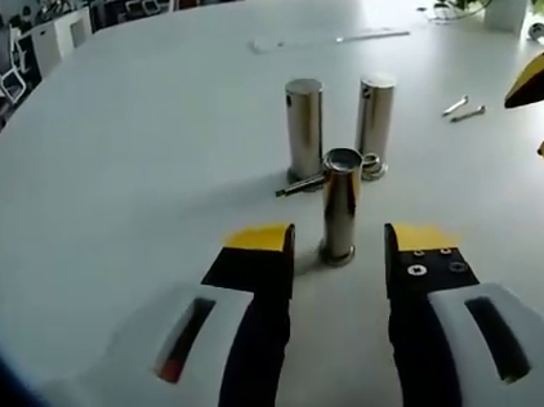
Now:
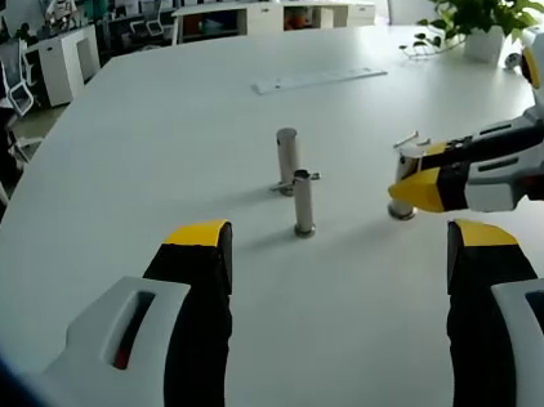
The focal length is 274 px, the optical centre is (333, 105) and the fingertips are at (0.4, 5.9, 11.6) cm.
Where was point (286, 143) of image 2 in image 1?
[302, 103]
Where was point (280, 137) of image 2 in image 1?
[291, 91]
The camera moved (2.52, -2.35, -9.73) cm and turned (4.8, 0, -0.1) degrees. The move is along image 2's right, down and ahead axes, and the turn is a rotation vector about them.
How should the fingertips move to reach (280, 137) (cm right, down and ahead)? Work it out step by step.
Match in image 1: (291, 91)
Lens distortion: small
Corrected for the turn = (291, 91) rotated by (-4.8, 0, 0.1) degrees = (291, 114)
Disparity in y = 114 - 137 = -23 px
Pixels from centre = 114 - 105 = 9 px
Depth = (focal length * move down - pixels from centre * move ahead) / disparity = (274 * (-2.35) - 9 * (-9.73)) / (-23) = (-643.9 - (-87.57)) / (-23) = -556.33 / (-23) = 24.2 cm
Right of the camera = (x - centre x) * depth / focal length = (280 - 333) * 24.2 / 274 = -4.7 cm
Down from the camera = (y - centre y) * depth / focal length = (137 - 105) * 24.2 / 274 = 2.8 cm
From the fingertips = (right, down, depth) - fingertips = (-4.7, 2.8, 24.2) - (0.4, 5.9, 11.6) = (-5.1, -3.1, 12.6) cm
Between the fingers? no
